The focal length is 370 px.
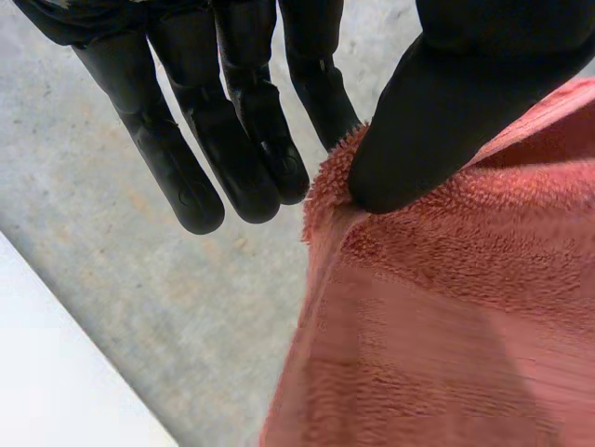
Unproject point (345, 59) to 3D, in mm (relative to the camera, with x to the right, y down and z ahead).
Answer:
(97, -345, 749)

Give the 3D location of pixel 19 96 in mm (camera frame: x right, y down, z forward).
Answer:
(-526, -245, 681)

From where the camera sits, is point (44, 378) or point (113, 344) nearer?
point (44, 378)

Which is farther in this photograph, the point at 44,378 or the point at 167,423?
the point at 167,423

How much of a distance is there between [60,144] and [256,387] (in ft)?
1.914

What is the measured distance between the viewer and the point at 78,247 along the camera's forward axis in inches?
26.23

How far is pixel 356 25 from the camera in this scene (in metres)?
0.758

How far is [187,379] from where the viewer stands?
0.665m

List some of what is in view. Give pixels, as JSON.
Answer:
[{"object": "orange towel", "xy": [446, 318]}]

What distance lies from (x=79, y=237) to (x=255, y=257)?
0.325 m

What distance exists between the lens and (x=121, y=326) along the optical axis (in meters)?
0.662

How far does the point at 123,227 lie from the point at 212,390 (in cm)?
34.4

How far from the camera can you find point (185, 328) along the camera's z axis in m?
0.673

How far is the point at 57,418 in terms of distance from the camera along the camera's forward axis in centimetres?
50.5

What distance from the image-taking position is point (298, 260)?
703 millimetres

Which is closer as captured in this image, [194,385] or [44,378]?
[44,378]

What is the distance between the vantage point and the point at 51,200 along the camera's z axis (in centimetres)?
66.9

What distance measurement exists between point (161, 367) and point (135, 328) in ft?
0.281
